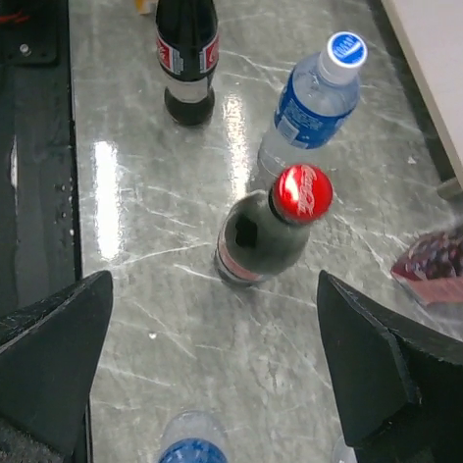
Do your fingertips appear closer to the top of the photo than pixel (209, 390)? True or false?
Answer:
True
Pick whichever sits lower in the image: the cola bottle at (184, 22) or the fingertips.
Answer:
The fingertips
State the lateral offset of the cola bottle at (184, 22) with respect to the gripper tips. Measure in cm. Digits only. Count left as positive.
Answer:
3.1
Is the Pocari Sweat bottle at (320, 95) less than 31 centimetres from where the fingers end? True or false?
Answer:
True
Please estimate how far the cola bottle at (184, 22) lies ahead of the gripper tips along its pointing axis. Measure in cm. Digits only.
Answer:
25.3
